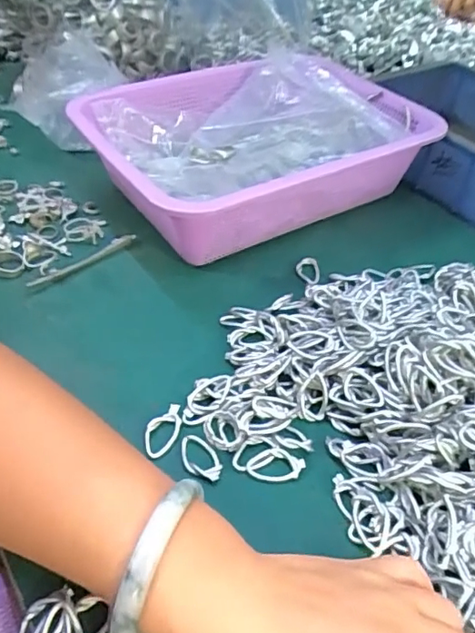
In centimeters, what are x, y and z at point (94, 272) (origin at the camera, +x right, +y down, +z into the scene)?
(-11.8, -3.6, 43.1)

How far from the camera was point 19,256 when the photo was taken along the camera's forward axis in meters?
0.430

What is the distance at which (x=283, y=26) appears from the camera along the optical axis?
640mm

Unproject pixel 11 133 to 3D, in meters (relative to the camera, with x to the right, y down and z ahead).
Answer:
(-0.250, -0.202, 0.580)

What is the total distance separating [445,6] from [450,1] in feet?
0.046

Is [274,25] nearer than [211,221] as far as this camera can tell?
No

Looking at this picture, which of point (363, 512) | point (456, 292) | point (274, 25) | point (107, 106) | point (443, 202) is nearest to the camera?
point (363, 512)

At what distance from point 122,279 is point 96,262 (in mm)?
31

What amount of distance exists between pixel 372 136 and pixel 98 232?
0.275 m

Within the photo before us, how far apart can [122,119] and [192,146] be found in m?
0.070

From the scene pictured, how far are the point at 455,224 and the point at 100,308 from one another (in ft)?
1.132

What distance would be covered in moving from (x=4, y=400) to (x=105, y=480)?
0.060 meters

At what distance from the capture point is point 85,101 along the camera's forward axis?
47.9 cm

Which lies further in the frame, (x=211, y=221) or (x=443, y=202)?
(x=443, y=202)

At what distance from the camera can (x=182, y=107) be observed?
1.725 ft

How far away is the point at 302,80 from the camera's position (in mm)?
506

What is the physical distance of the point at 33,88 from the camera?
0.592 metres

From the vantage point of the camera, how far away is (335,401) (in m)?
0.332

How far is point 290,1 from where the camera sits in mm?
646

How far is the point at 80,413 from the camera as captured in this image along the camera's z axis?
0.241 metres

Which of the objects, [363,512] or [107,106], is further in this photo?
[107,106]

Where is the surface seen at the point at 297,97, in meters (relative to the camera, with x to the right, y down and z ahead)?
(0.060, -0.218, 0.519)

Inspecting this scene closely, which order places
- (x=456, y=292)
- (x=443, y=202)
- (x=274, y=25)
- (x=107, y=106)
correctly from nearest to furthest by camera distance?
1. (x=456, y=292)
2. (x=107, y=106)
3. (x=443, y=202)
4. (x=274, y=25)
